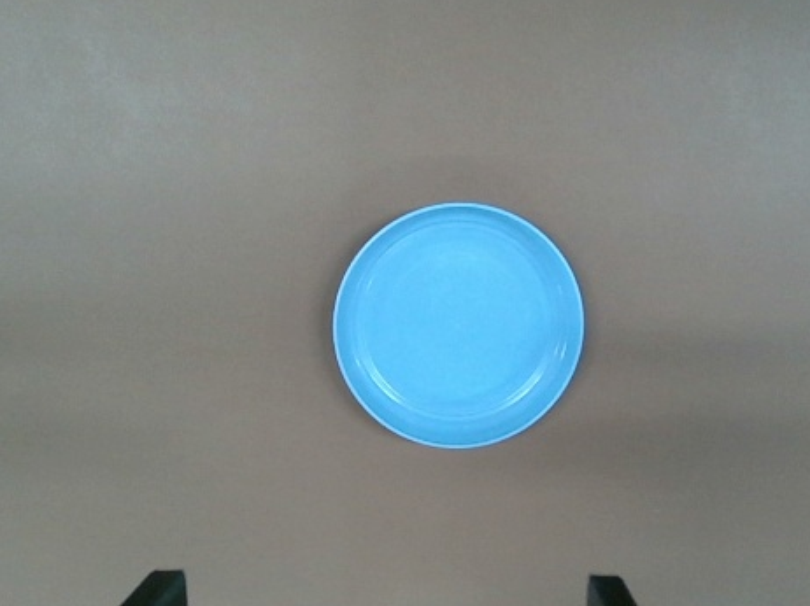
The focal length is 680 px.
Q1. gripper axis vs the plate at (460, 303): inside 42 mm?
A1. Nope

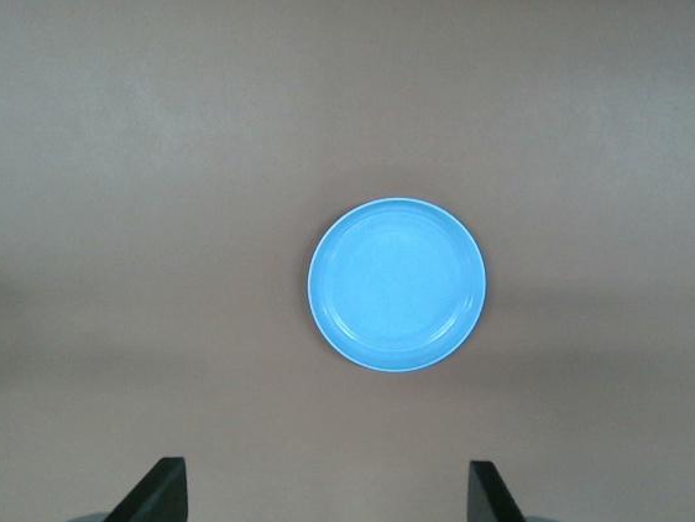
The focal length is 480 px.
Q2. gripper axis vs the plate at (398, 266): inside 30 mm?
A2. Nope

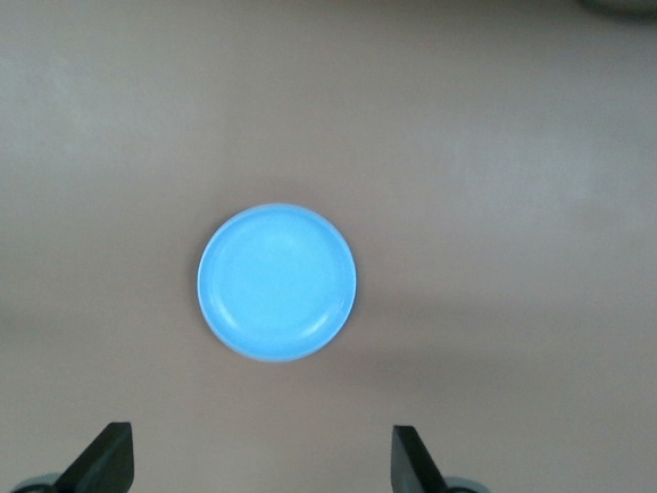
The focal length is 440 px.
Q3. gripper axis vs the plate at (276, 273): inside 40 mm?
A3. Yep

